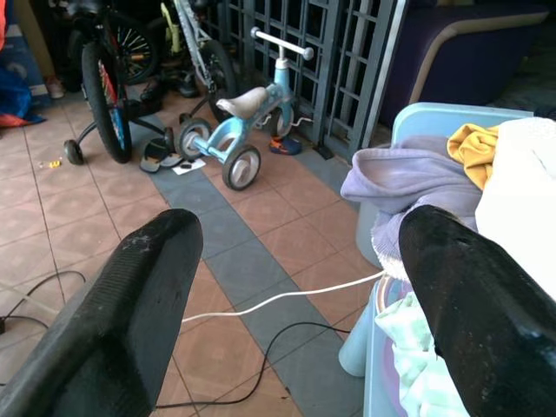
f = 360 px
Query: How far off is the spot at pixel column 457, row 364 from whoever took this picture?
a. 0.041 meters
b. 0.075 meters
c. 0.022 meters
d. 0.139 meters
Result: b. 0.075 meters
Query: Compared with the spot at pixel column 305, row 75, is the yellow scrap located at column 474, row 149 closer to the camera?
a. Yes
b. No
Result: a. Yes
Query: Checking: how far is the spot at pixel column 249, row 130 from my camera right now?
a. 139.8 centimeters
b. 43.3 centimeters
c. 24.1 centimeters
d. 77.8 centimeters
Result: a. 139.8 centimeters
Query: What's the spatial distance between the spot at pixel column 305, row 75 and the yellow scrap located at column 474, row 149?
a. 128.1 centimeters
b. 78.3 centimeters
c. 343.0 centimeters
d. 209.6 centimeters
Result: a. 128.1 centimeters
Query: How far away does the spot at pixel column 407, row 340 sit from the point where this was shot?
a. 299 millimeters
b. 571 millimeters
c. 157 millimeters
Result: a. 299 millimeters
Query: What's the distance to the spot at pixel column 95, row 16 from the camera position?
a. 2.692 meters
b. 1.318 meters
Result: b. 1.318 meters
